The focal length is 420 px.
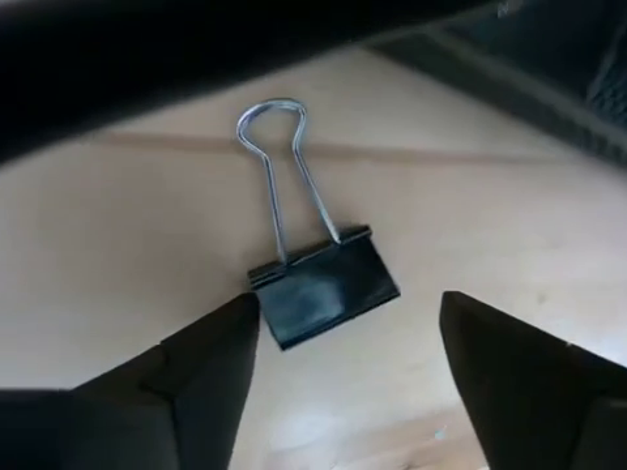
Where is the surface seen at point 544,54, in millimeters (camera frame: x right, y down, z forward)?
(50, -39, 91)

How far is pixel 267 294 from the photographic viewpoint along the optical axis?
0.087 metres

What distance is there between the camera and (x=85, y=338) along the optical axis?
7.7 centimetres

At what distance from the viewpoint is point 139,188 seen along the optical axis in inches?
2.84

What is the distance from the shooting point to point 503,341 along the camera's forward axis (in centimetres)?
7.7

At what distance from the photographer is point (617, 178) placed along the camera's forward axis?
4.42 inches

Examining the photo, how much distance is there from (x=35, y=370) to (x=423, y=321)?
85 millimetres

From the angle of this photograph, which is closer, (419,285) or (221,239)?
(221,239)

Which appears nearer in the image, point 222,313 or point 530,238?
point 222,313

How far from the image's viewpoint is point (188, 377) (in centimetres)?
6.4

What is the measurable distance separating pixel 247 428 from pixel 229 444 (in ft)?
0.063

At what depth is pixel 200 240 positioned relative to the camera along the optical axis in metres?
0.079

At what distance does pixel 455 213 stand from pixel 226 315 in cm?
5.6

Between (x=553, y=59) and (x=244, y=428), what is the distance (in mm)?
110

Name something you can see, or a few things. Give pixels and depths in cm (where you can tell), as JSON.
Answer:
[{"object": "pale wooden bench", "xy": [47, 273], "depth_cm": 7.2}, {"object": "small black binder clip", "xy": [323, 287]}]

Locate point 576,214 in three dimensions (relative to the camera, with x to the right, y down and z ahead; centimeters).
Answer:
(7.0, -0.5, 11.2)

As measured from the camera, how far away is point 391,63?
0.079 meters

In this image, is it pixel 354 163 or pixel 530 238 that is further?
pixel 530 238
